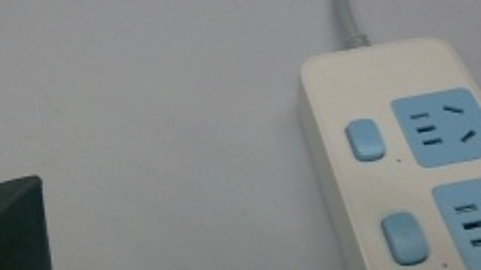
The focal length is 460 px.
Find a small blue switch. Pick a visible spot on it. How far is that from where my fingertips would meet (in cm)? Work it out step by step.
Where the fingertips would meet: at (267, 190), depth ≈ 11.2 cm
Small blue switch: at (365, 137), depth ≈ 18.0 cm
Forward = object depth - fingertip depth = 18.0 - 11.2 = 6.8 cm
Right of the fingertips ≈ 4.3 cm
Down from the fingertips ≈ -1.7 cm
Total distance = √(forward² + right² + down²) = √(6.8² + 4.3² + (-1.7)²) = 8.2 cm
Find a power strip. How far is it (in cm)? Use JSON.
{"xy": [418, 162], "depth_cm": 17.4}
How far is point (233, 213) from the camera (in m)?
0.201
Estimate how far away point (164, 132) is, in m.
0.229
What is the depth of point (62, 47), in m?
0.269
